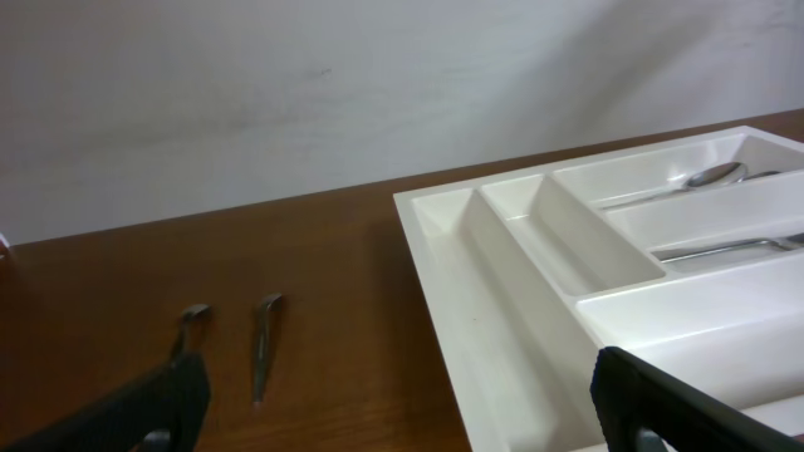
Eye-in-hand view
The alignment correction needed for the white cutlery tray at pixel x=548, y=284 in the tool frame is 10.5 cm to the right and 9.5 cm down.
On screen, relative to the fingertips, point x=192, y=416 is lower.
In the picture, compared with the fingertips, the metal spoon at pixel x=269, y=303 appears higher.
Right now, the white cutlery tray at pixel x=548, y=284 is 22.6 cm from the gripper tips.
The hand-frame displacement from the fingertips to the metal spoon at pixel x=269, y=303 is 12.9 cm to the left, 16.5 cm down and 24.7 cm forward.
